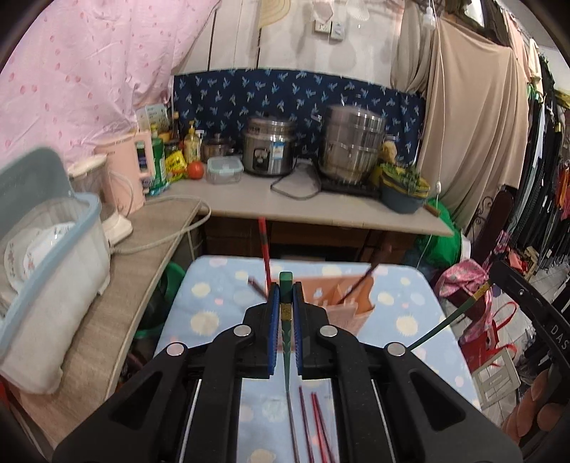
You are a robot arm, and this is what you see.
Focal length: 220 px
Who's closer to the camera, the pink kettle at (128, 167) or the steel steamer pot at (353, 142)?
It's the pink kettle.
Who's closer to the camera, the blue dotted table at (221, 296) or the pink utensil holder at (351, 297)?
It's the pink utensil holder.
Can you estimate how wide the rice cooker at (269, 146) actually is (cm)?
Maybe 22.7 cm.
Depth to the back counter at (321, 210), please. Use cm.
Close to 78.0 cm.
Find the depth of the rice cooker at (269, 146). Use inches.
Depth: 34.6 in.
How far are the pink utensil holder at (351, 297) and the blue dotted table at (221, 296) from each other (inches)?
Just about 11.2 in.
